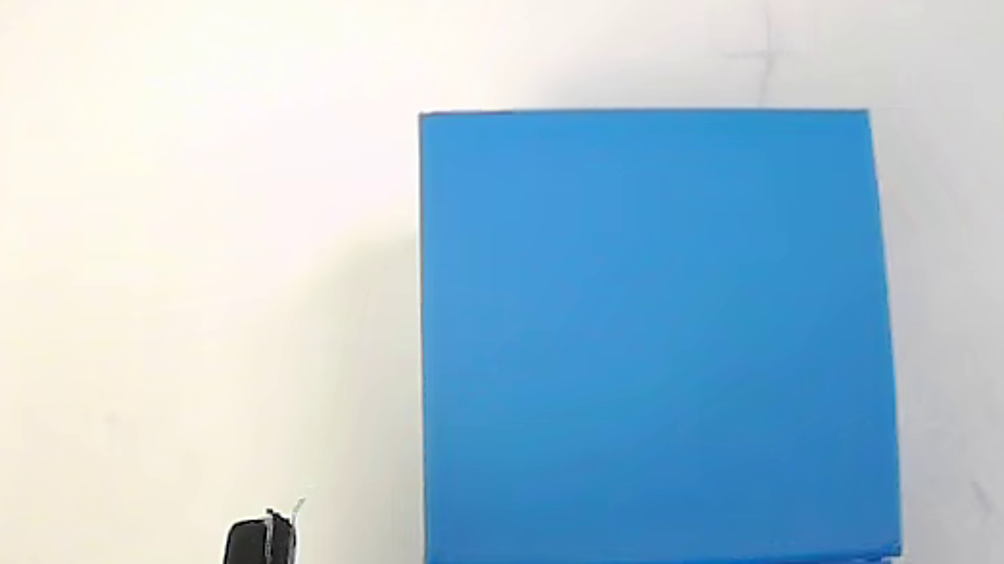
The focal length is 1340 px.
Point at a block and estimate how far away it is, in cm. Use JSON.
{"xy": [661, 357], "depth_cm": 14.4}
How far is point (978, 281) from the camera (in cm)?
19.4
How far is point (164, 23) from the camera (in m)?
0.210
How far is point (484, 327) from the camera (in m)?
0.146
